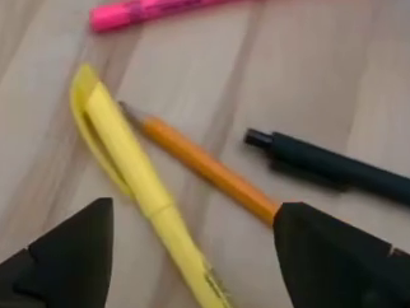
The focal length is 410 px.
> From the tips of the fingers, how far forward along the approach axis is the orange pencil seen at (208,171)? [cm] Digits only.
4
> I need the approach-axis distance from the fingertips to the yellow highlighter seen at (150,198). [cm] Digits only.
3
> How far are the fingers' ends from the black pen seen at (393,193)? [cm] Digits only.
9
> Does the yellow highlighter seen at (150,198) sit on the left-hand side of the gripper in this picture? (Y/N)
Y
> Are you pointing at the orange pencil seen at (208,171) closely enough that the miss is under 2.5 cm? (Y/N)
Y
